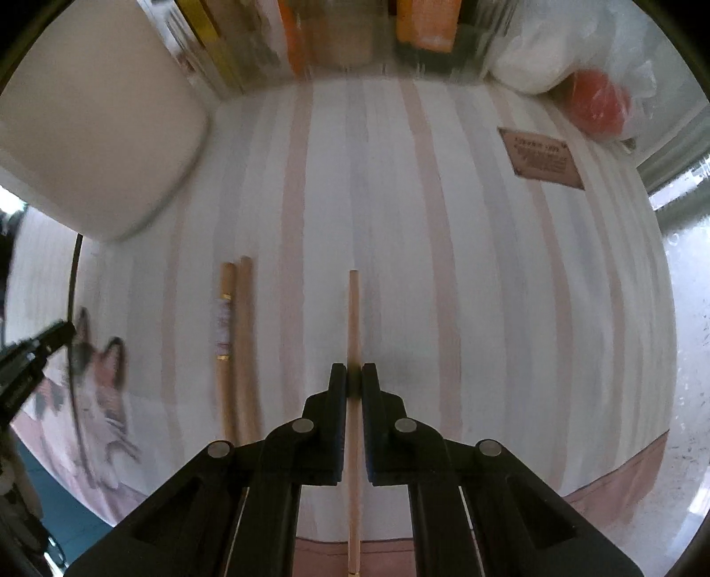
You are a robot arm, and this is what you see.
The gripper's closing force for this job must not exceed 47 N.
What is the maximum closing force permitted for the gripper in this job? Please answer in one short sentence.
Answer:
The maximum permitted closing force is 47 N.
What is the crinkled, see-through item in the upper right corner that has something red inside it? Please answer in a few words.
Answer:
A clear plastic bag
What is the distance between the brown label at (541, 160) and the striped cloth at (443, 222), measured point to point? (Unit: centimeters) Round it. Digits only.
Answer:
9
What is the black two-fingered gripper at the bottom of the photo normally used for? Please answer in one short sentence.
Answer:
It is normally used for grasping and holding objects.
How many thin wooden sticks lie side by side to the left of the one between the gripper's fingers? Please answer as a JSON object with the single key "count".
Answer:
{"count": 2}
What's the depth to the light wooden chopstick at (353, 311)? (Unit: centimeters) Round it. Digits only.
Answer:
12
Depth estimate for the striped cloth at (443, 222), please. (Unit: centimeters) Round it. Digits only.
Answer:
13
